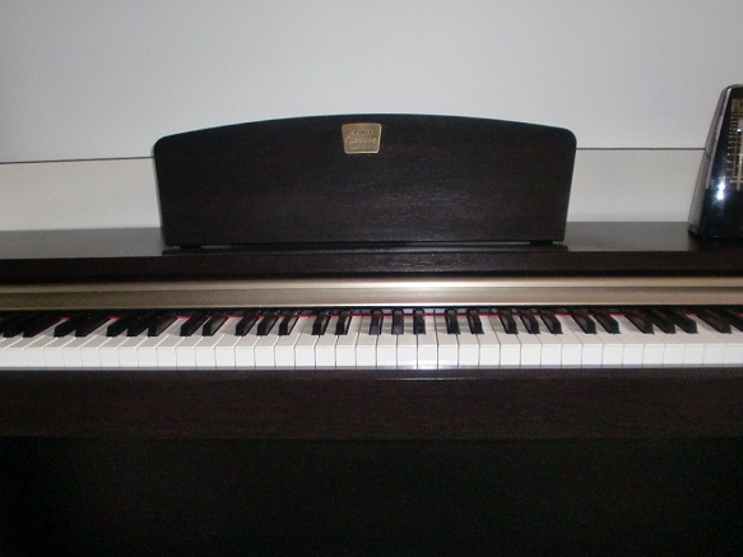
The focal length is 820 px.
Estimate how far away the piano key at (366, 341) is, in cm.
102.3
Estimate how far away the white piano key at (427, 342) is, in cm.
101.2
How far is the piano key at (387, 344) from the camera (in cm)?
101.7
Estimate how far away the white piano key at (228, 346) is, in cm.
102.9
